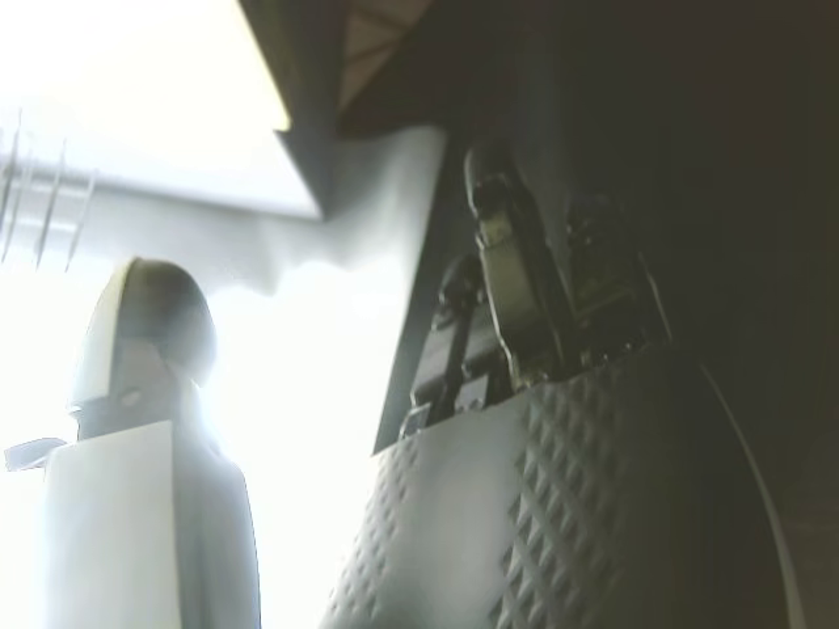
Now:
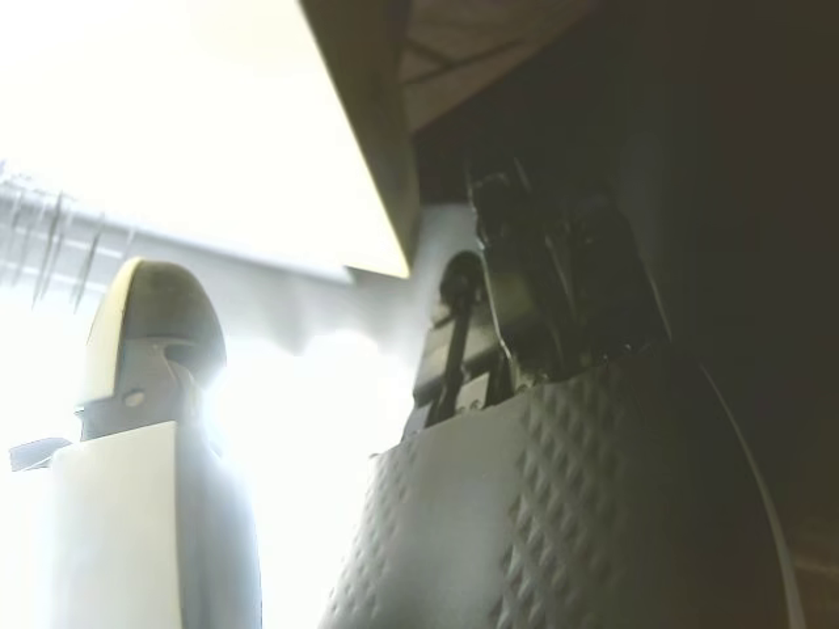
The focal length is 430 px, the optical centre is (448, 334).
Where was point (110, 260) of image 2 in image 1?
[75, 212]
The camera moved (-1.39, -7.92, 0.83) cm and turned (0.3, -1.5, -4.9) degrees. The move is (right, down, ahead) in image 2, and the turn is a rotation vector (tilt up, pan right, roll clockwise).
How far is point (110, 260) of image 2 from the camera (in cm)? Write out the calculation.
Match in image 1: (75, 212)
Lens distortion: small
With the camera's turn undone = (75, 212) rotated by (-0.3, 1.5, 4.9) degrees = (106, 187)
Disparity in y = 187 - 260 = -73 px
Pixels from centre = 187 - 334 = -147 px
Depth = (focal length * move down - pixels from centre * move ahead) / disparity = (430 * (-7.92) - (-147) * 0.83) / (-73) = (-3405.6 - (-122.01)) / (-73) = -3283.59 / (-73) = 45.0 cm
